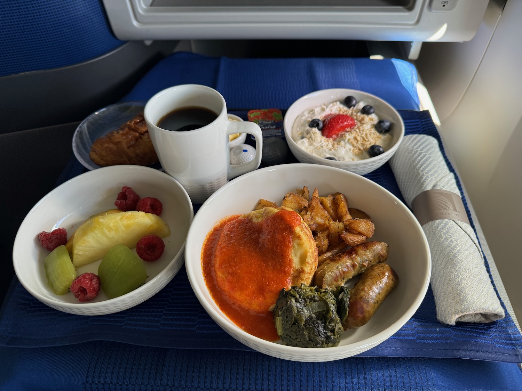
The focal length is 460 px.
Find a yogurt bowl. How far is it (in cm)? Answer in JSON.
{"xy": [334, 106], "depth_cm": 47.9}
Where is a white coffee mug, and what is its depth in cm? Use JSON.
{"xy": [198, 144], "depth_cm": 35.4}
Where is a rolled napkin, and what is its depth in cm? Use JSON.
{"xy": [445, 234], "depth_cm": 36.7}
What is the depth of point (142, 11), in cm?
53.9
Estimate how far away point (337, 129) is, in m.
0.446
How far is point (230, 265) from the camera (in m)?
0.324
